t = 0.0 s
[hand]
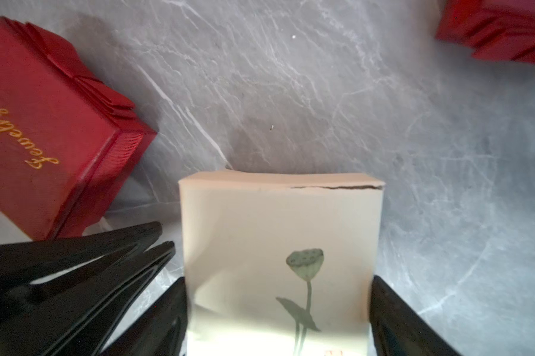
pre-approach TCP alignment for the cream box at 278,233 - 0.1cm left; 2.8cm up
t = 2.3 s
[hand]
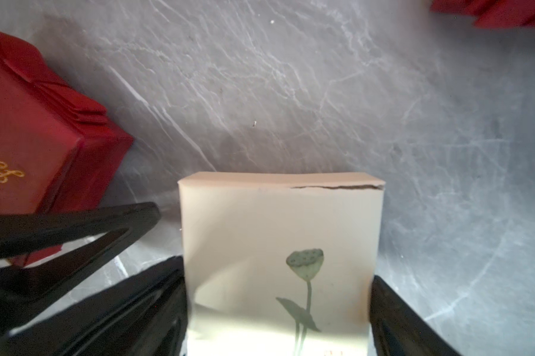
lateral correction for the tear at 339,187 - 2.5cm right
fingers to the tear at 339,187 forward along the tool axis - 1.1cm
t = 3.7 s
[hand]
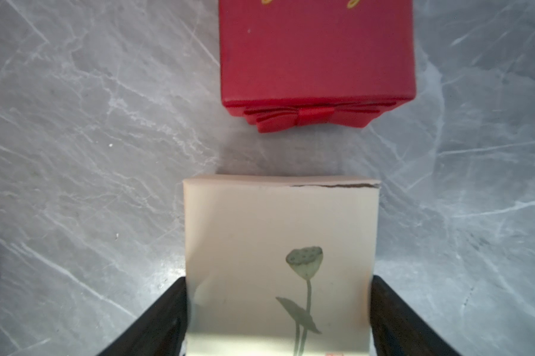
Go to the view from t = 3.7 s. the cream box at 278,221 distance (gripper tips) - 3.3cm
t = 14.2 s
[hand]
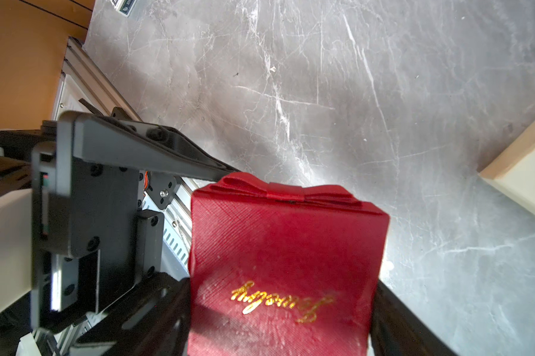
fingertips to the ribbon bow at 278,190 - 4.4cm
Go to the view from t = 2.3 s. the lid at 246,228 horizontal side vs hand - left
